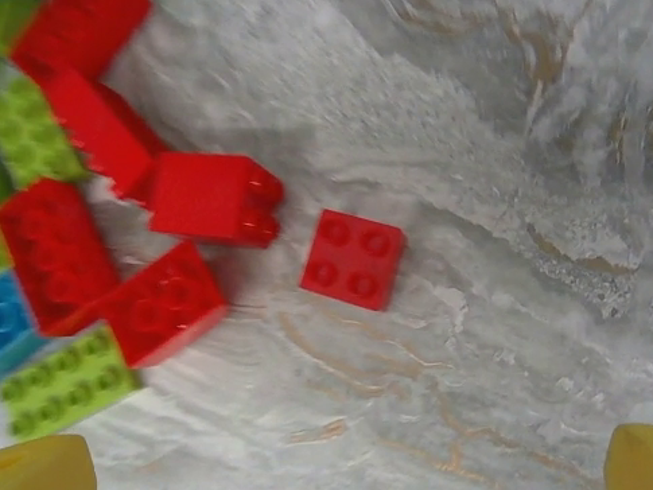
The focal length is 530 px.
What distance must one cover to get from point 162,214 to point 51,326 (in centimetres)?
7.4

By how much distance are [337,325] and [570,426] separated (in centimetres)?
9.3

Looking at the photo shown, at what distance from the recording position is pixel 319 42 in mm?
232

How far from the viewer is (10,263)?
0.231 m

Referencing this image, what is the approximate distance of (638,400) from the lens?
0.176 meters

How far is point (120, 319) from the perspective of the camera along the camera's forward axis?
8.44 inches

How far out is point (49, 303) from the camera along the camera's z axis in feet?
0.749

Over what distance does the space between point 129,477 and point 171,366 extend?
0.051 meters

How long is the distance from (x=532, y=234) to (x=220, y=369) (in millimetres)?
137

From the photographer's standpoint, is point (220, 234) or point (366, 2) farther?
point (366, 2)

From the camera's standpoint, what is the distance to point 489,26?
0.212 meters

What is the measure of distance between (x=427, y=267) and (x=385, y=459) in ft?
0.247

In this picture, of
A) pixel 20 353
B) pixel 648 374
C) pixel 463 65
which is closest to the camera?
pixel 648 374

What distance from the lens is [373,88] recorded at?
0.222 metres

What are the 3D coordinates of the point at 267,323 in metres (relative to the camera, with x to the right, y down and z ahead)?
(-0.025, 0.033, 0.219)

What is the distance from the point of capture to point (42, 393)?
9.22 inches

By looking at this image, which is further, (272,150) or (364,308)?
(272,150)

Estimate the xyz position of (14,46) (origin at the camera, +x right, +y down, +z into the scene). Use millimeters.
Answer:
(-146, -93, 250)

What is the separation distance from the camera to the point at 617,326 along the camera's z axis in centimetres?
18.2

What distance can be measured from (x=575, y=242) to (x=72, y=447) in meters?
0.172

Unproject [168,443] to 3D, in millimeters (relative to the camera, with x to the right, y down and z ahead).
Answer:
(-67, 85, 224)

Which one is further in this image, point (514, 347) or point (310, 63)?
point (310, 63)

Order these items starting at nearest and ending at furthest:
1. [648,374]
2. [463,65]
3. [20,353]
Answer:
1. [648,374]
2. [463,65]
3. [20,353]
